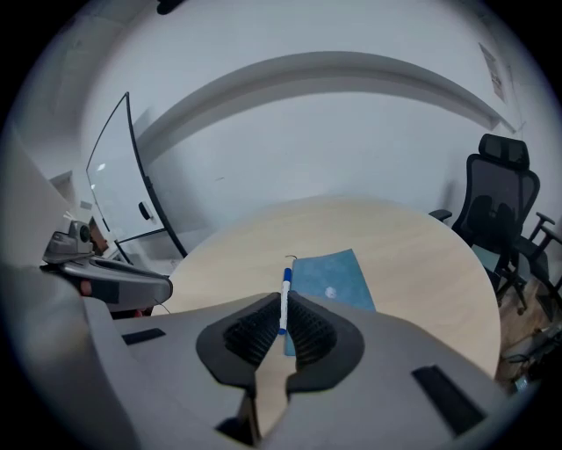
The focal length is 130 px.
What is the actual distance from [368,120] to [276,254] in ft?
2.858

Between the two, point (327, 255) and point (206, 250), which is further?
point (206, 250)

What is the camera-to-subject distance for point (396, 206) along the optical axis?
1.543ft

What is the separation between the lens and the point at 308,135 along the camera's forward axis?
650 mm

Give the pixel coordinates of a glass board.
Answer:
(132, 175)

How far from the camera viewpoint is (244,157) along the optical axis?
739 mm

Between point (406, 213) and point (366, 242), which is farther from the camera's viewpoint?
point (406, 213)

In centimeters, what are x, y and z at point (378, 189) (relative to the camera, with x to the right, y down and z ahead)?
(61.8, -23.9, 74.0)

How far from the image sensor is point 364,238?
0.355 meters

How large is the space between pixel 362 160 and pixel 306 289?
2.602 feet

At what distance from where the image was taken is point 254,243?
0.477 metres

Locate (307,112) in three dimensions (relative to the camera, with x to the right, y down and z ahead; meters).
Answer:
(0.134, -0.620, 0.590)

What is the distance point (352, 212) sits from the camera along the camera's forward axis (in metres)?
0.513

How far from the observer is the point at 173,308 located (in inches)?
10.54

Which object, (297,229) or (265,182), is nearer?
(297,229)

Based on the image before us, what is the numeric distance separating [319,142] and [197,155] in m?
0.790

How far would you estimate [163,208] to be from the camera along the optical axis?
3.189 feet

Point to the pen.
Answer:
[285,295]

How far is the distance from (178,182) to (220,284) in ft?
3.151
